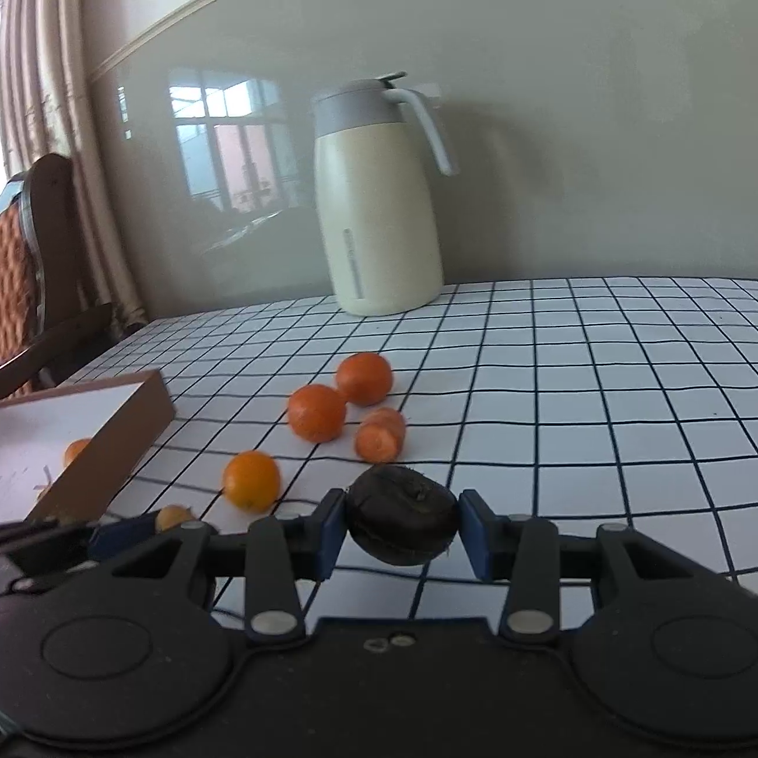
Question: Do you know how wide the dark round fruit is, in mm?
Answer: 35 millimeters.

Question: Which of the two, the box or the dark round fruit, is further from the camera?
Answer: The box.

